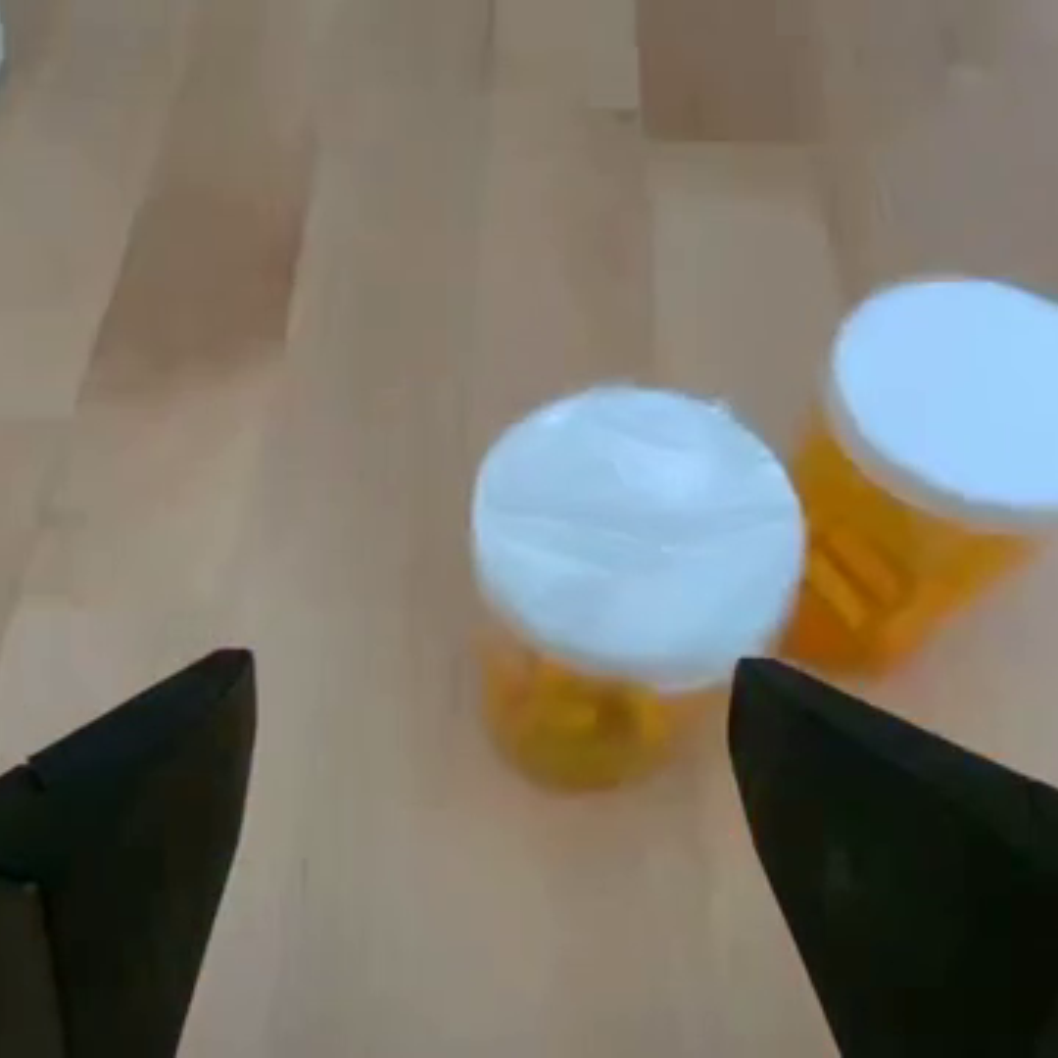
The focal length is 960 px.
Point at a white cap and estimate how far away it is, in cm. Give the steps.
Location: (639, 524)
Endpoints: (474, 491), (799, 575)
Size in pixels = √((799 − 474)² + (575 − 491)²) = 336 px
True size ≈ 4.3 cm
Distance from the camera = focal length × true size ÷ size in pixels = 960 × 4.3 ÷ 336 = 12.3 cm
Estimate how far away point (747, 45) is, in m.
0.293
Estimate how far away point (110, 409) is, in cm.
22.5
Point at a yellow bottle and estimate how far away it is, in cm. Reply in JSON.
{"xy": [983, 436], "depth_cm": 13.4}
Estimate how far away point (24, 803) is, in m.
0.069
